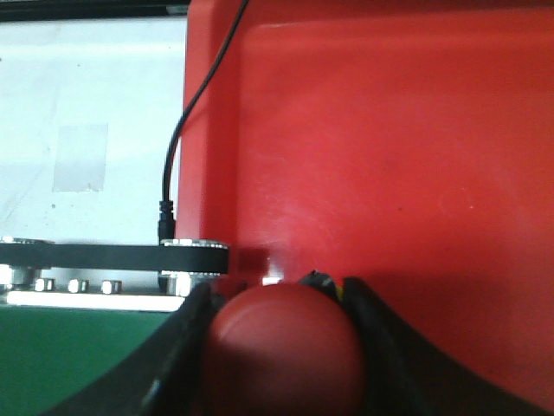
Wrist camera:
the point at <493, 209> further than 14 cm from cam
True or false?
True.
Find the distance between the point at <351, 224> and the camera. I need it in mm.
222 mm.
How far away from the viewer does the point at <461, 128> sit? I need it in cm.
22.7 cm.
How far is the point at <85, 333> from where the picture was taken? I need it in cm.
15.5 cm.
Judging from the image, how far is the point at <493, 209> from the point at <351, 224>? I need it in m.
0.071 m.
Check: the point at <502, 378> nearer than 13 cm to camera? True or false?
False.
